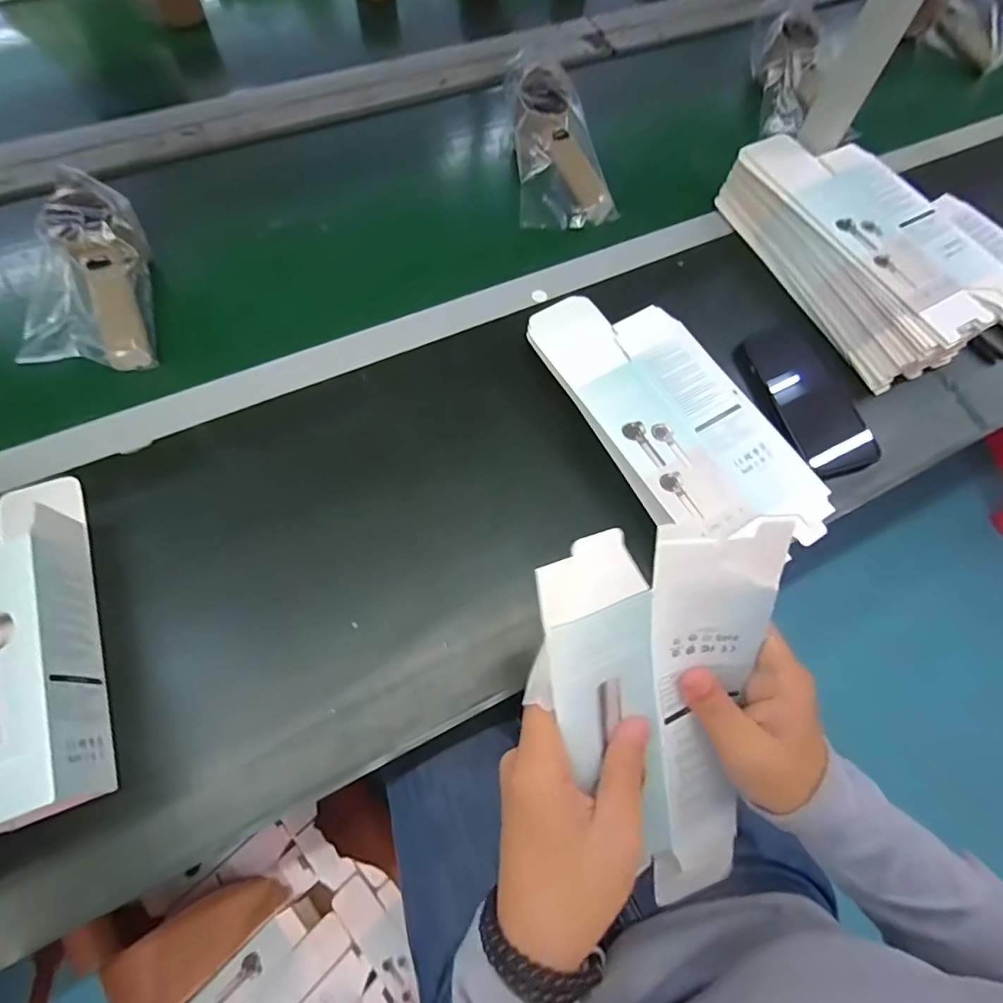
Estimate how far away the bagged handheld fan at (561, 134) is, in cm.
56.3
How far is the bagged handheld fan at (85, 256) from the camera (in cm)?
44.5
